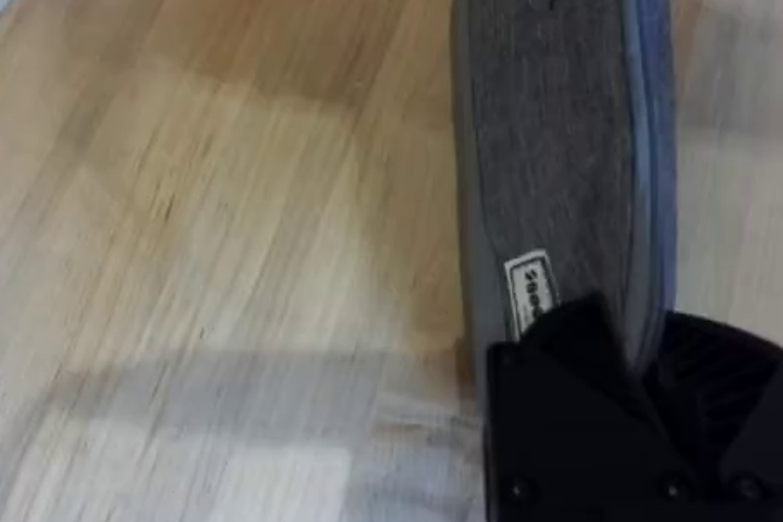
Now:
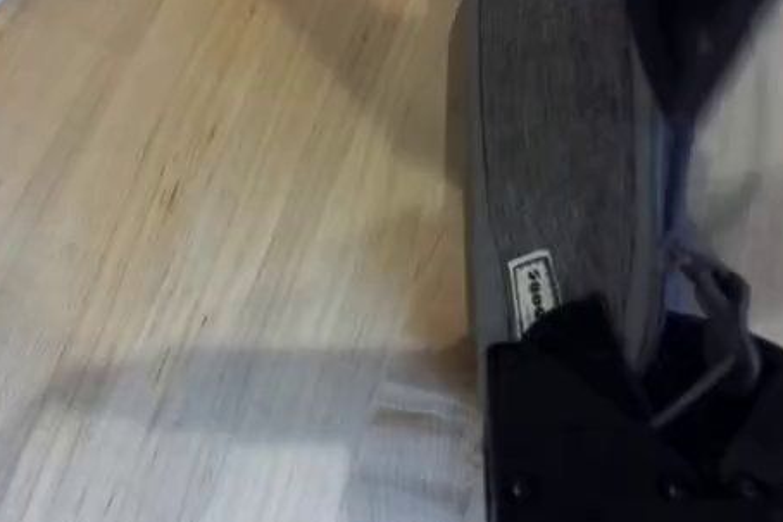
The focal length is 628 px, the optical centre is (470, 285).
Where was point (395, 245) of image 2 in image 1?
[392, 255]
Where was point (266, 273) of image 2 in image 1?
[263, 285]
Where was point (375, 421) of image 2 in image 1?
[374, 432]
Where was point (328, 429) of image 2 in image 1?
[327, 441]
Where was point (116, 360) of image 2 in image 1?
[113, 376]
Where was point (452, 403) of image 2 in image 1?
[451, 414]
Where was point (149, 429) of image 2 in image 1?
[147, 444]
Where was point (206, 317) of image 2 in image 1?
[203, 331]
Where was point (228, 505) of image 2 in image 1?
[227, 519]
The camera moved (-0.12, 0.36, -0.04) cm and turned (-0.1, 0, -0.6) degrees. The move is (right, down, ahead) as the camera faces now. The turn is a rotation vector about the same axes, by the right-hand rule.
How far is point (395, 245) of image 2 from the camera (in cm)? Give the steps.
Match in image 1: (392, 255)
Lens distortion: small
Corrected for the turn = (392, 255) rotated by (0.1, 0, 0.6) degrees = (392, 253)
Shift in y = 253 - 245 = 8 px, too small to triangulate
Depth: about 26.1 cm
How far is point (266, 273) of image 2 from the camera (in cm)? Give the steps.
Match in image 1: (263, 285)
Lens distortion: small
Corrected for the turn = (263, 285) rotated by (0.1, 0, 0.6) degrees = (263, 282)
Shift in y = 282 - 273 = 9 px, too small to triangulate
Depth: about 24.8 cm
